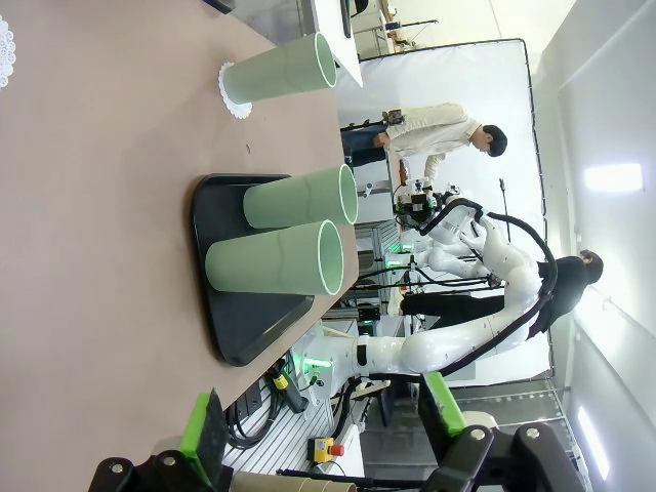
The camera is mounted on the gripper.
What's the distance to the coaster at 241,110 from the camera position (m)? Reply in plain English. The coaster at 241,110 lies at roughly 0.58m from the camera.
What depth would a depth sensor at the camera report for the surface at 423,85 (m)? Reply in plain English. From the lens, the surface at 423,85 is about 3.45m away.
Estimate depth: the surface at 631,158. Use m. Reply in plain English. The distance from the camera to the surface at 631,158 comes out to 2.54m.
Please tell me the depth of the surface at 610,259 as seen from the camera. Use m. Reply in plain English. Looking through the camera, the surface at 610,259 is about 3.07m away.
What distance separates the surface at 630,345 from the camera (m)? Reply in plain English. The distance from the camera to the surface at 630,345 is 2.63m.
